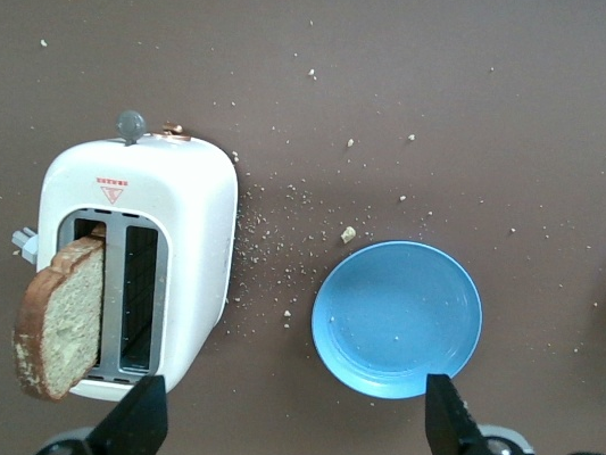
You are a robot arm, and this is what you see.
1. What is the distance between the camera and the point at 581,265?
50.8 cm
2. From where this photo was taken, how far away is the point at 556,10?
44.5 cm
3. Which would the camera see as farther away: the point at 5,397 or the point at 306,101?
the point at 5,397
